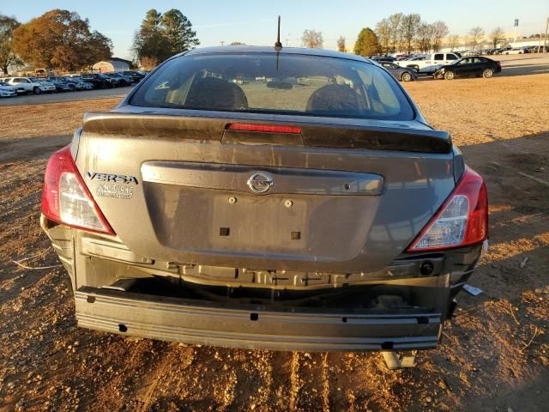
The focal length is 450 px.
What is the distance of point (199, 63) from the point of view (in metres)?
3.19

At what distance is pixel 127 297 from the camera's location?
2072 millimetres

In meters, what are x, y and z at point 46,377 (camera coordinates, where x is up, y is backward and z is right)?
(-0.95, -2.50, -1.27)

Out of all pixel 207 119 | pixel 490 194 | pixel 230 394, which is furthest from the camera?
pixel 490 194

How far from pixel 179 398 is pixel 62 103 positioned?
26.1m

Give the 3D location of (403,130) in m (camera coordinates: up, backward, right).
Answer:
(0.34, -2.00, 0.58)

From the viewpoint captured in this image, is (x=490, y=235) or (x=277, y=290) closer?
(x=277, y=290)

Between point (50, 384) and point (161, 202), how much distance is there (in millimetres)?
1295

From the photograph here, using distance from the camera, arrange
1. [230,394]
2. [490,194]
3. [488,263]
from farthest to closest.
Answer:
[490,194]
[488,263]
[230,394]

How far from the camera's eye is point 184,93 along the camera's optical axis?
2.83 metres

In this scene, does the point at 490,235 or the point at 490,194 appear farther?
the point at 490,194

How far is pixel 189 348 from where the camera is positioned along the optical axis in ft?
9.19

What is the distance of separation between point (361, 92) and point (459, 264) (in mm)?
1361

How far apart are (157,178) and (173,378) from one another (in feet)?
4.00

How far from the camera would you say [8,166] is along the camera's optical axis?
7.88 m

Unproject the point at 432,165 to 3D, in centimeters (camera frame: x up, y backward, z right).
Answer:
(18, -201, 71)

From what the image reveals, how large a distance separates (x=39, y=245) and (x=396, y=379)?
137 inches

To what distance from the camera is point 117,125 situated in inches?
79.7

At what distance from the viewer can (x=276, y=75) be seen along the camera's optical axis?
3.06 metres

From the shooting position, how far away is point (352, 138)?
6.45 feet

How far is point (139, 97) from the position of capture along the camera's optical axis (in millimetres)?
2758

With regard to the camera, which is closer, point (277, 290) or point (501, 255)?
point (277, 290)

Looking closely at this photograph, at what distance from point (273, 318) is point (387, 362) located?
1004mm
